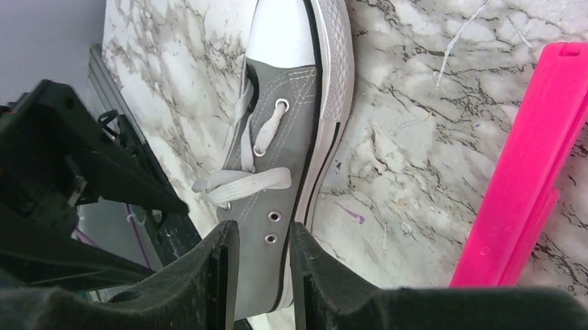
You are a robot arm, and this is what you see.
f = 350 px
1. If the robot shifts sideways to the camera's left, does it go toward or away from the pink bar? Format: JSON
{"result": "away from"}
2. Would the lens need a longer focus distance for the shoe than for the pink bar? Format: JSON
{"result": "yes"}
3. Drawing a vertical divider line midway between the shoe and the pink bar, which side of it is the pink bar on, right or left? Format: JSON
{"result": "right"}
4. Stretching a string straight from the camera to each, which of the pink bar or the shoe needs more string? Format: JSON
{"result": "the shoe"}
